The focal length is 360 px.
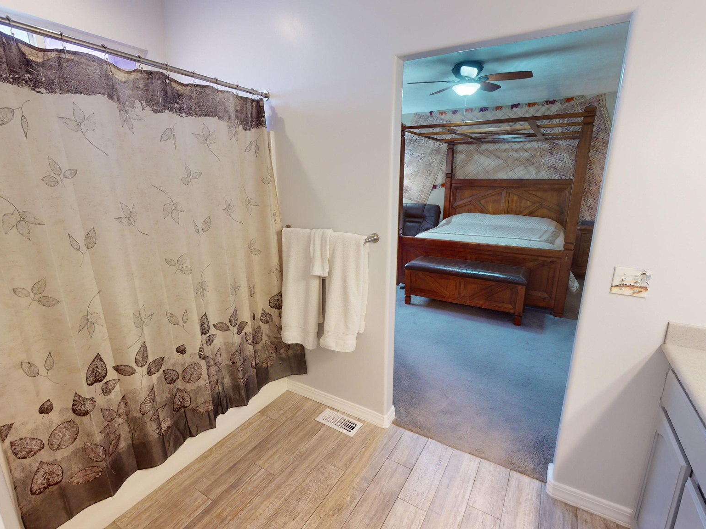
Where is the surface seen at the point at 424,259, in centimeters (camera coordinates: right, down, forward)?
(77, -5, 390)

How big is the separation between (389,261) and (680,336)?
3.73 feet

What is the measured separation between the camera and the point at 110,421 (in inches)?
54.4

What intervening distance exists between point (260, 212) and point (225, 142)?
0.39 m

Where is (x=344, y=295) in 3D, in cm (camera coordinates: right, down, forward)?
(-4, 16, 185)

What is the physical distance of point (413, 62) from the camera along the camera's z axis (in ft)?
9.55

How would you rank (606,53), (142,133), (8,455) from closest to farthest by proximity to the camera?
(8,455) < (142,133) < (606,53)

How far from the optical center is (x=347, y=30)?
1.61m

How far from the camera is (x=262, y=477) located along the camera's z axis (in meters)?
1.71

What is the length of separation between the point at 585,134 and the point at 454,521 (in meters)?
3.16

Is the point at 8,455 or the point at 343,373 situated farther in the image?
the point at 343,373

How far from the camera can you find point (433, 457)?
1.85 metres

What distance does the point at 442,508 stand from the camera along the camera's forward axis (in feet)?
5.14

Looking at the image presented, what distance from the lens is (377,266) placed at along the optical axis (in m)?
1.83

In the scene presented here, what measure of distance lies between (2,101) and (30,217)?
0.33m

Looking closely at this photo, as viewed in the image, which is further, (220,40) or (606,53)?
(606,53)

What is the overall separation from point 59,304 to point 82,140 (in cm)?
55

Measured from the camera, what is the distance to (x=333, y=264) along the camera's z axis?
1.84 meters

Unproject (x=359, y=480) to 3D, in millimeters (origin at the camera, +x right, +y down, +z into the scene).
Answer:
(28, 1018, 1703)

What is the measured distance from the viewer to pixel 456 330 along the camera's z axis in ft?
11.0

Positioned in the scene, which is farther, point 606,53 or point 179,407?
point 606,53

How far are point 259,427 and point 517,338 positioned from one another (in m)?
2.29

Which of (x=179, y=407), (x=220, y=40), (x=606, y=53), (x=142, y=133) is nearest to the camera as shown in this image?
(x=142, y=133)
